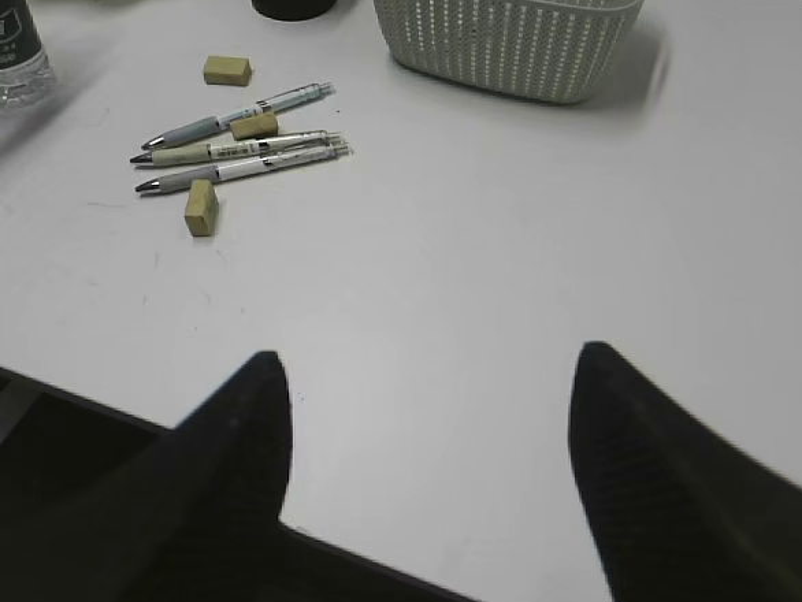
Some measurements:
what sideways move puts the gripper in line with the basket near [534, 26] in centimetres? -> 7.5 cm to the right
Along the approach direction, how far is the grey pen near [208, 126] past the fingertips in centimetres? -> 38.8 cm
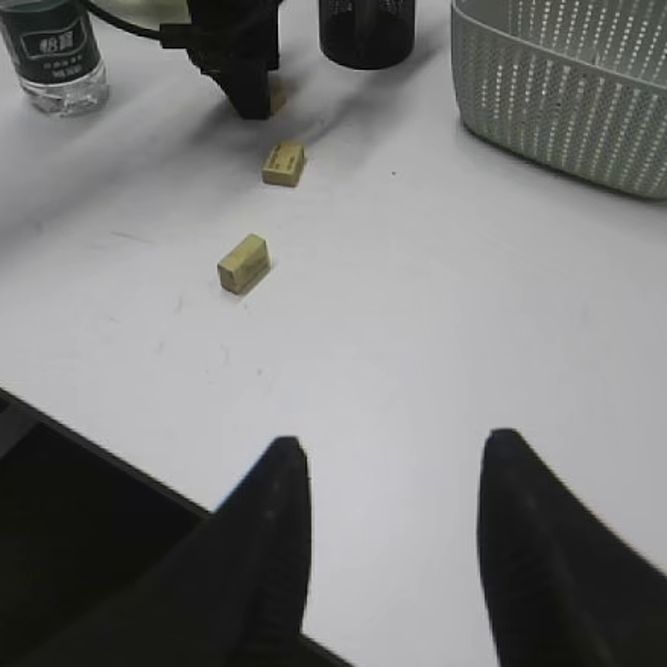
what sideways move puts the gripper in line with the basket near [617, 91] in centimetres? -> 13.7 cm to the right
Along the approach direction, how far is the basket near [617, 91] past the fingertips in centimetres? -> 36.5 cm
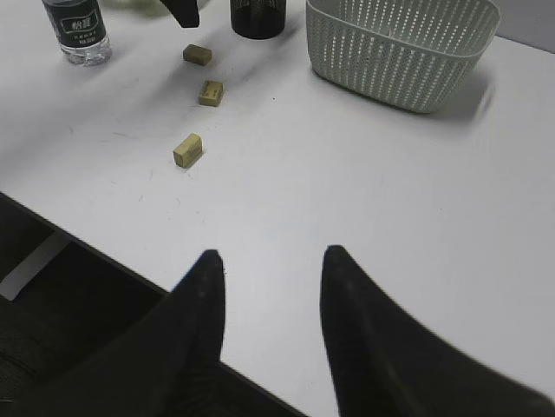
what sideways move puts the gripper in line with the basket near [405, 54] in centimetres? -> 14.3 cm to the right
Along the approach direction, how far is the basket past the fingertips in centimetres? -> 36.3 cm
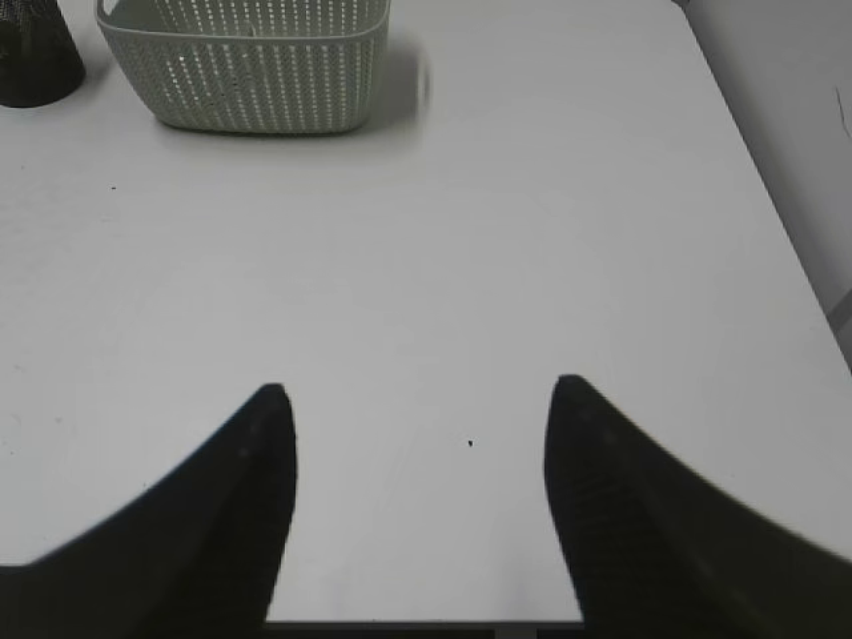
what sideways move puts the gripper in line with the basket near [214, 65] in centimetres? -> 13.8 cm to the left
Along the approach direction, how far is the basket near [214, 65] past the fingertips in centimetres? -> 38.7 cm
